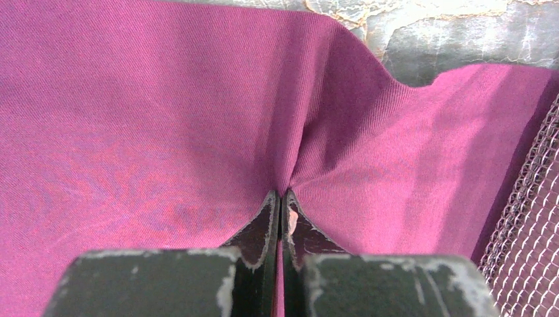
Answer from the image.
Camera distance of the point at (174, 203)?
Maybe 14.2 cm.
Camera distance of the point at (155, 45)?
Maybe 11.4 cm.
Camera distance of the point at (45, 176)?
Maybe 12.8 cm.
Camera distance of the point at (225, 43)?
Maybe 11.8 cm.
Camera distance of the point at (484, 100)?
Maybe 14.4 cm.
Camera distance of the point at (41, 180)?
Maybe 12.8 cm.
